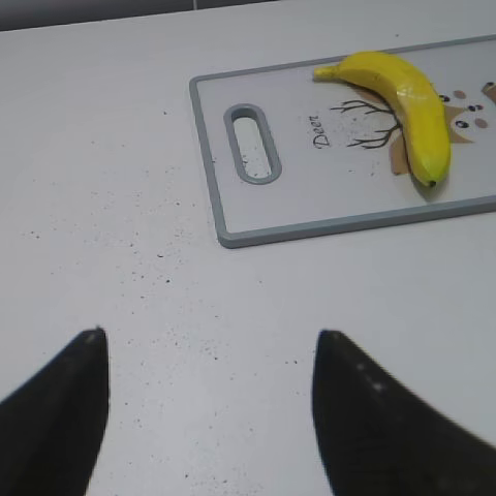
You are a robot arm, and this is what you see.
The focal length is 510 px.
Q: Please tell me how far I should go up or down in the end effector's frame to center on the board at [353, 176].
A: down 3.5 cm
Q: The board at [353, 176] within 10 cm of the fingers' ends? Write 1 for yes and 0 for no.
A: 0
